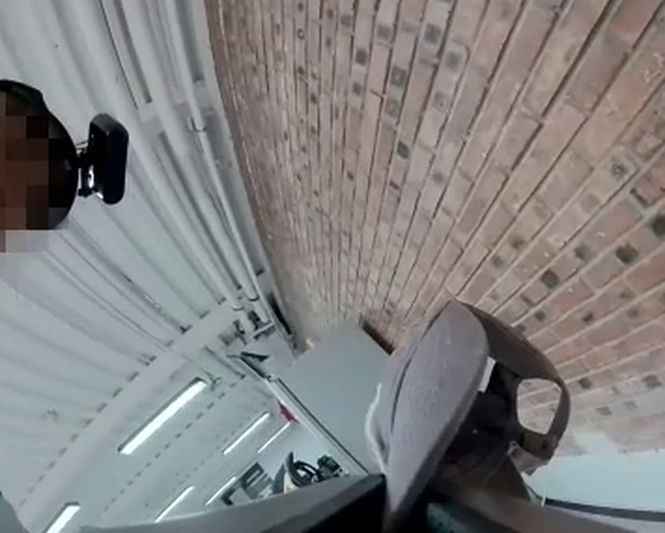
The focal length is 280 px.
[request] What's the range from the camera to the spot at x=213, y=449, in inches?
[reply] 169.7 inches.
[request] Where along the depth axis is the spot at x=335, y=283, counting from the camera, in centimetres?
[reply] 163.4 centimetres.
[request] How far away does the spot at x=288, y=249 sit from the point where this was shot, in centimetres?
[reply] 194.9 centimetres.
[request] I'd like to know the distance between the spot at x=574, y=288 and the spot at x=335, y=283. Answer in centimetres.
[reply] 125.4 centimetres.
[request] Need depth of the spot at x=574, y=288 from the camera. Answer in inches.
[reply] 19.6 inches.
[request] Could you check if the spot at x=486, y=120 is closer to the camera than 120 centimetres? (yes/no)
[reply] Yes.
